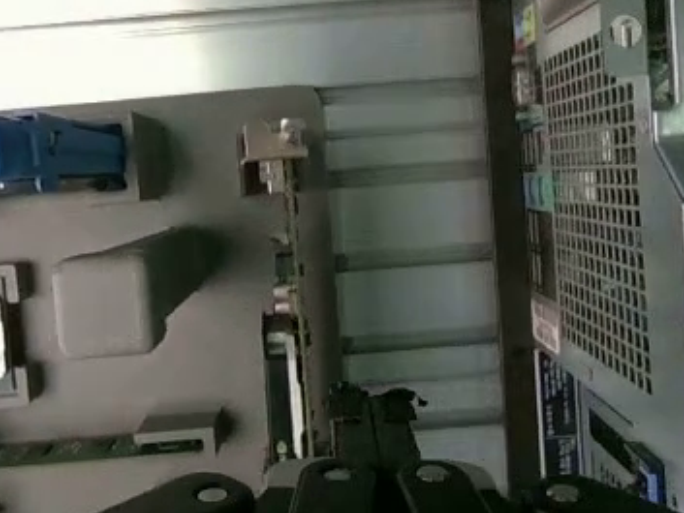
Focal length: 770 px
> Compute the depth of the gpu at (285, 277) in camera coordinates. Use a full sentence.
The estimated depth of the gpu at (285, 277) from the camera is 29.3 cm.
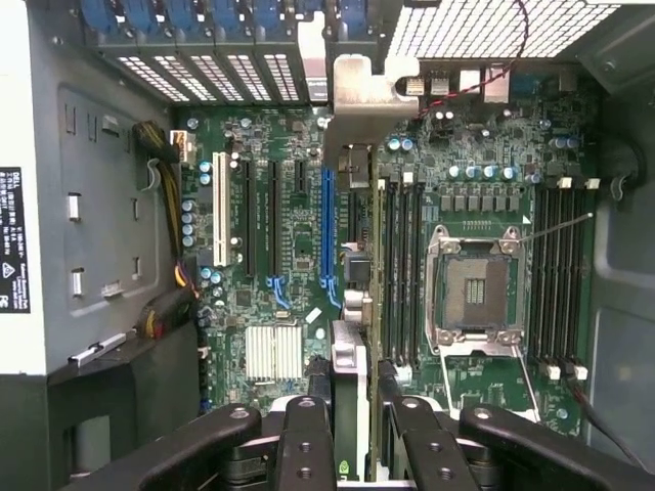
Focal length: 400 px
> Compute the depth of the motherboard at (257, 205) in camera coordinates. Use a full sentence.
The estimated depth of the motherboard at (257, 205) from the camera is 31.7 cm.
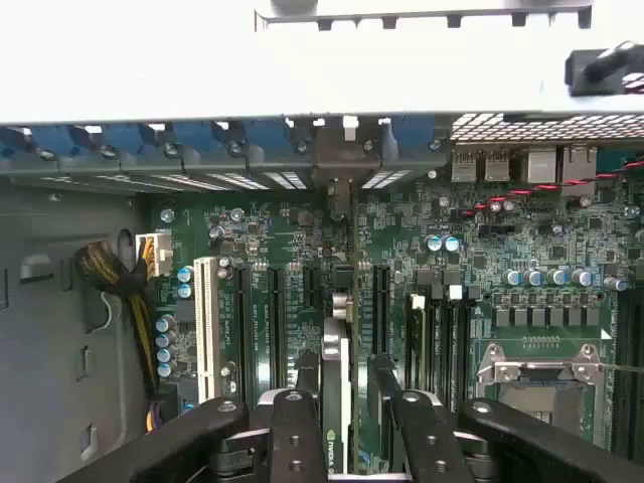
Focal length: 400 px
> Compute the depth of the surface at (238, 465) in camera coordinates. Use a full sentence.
The estimated depth of the surface at (238, 465) from the camera is 9.2 cm.
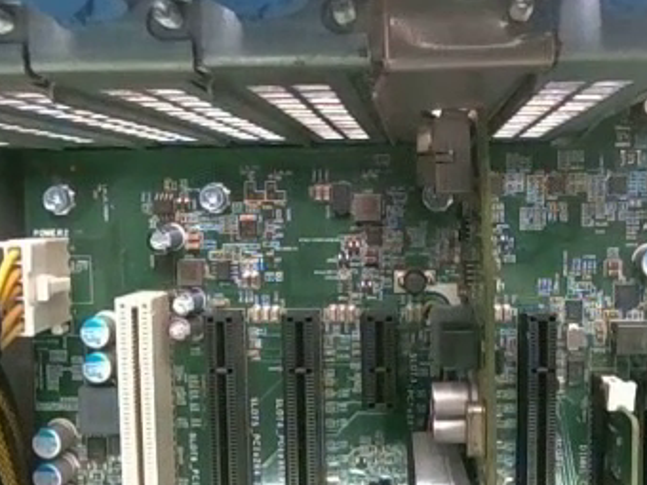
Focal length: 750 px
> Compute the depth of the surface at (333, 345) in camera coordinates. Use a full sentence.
The estimated depth of the surface at (333, 345) from the camera is 20.1 cm.
